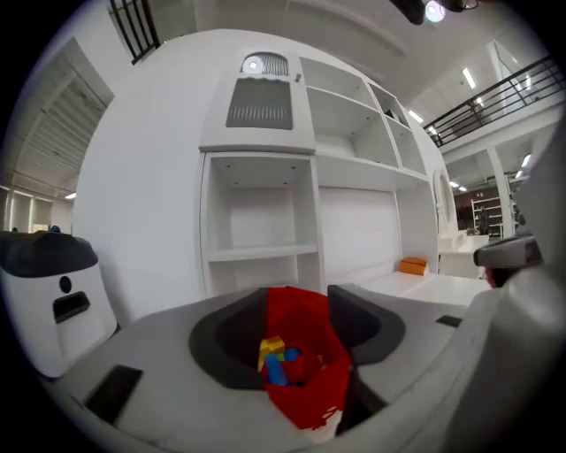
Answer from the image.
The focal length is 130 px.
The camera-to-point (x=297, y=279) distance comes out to five hundred twenty-two millimetres.
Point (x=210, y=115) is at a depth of two hundred sixty millimetres.
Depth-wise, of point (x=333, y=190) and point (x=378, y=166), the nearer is point (x=378, y=166).
